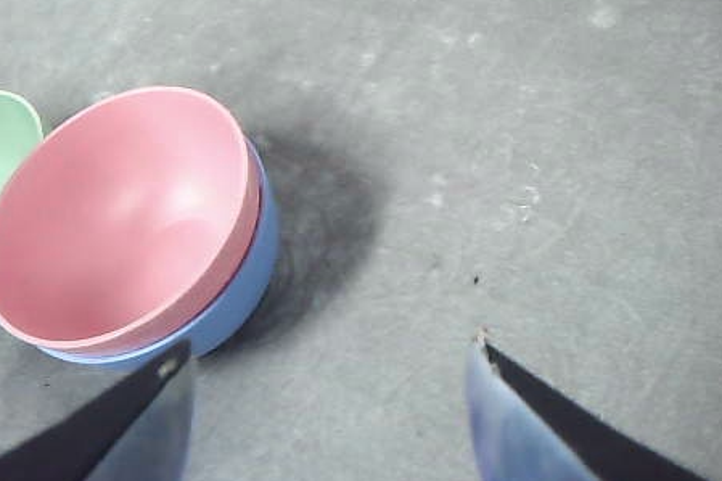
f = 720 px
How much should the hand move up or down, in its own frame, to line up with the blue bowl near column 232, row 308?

89mm down.

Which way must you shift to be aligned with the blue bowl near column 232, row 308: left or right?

Left.

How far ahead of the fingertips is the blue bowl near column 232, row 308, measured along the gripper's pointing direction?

186mm.

